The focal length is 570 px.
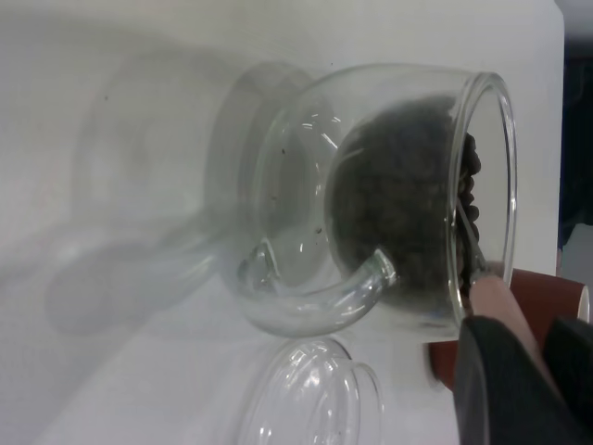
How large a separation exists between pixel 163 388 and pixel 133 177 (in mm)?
69

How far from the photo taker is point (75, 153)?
0.154 m

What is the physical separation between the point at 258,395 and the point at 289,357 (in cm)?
2.4

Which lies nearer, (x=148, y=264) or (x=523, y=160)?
(x=148, y=264)

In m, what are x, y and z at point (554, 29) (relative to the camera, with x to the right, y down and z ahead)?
(0.328, -0.261, 0.747)

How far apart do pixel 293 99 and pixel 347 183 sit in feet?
0.235

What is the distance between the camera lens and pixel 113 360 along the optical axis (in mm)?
168

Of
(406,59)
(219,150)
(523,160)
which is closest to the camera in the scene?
(219,150)

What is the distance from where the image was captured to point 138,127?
0.565 ft

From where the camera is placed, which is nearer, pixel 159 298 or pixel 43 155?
pixel 43 155

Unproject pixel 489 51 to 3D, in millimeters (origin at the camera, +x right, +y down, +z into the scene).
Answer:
(160, -152, 489)

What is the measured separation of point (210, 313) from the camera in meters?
0.203

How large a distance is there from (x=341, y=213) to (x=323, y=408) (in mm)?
125

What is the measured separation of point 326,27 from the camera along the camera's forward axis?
0.862ft

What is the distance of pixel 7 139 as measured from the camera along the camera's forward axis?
138 mm

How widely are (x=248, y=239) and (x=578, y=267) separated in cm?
130.6

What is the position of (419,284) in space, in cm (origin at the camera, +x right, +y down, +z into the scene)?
(3.5, 1.7, 17.1)

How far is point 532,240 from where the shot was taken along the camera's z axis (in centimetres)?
69.2

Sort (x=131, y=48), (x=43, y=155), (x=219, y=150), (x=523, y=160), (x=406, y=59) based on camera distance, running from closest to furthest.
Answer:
(x=43, y=155) → (x=131, y=48) → (x=219, y=150) → (x=406, y=59) → (x=523, y=160)

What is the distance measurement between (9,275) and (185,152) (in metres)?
0.069

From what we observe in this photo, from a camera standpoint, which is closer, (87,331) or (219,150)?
(87,331)

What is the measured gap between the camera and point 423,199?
0.167 meters

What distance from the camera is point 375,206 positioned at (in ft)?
0.578
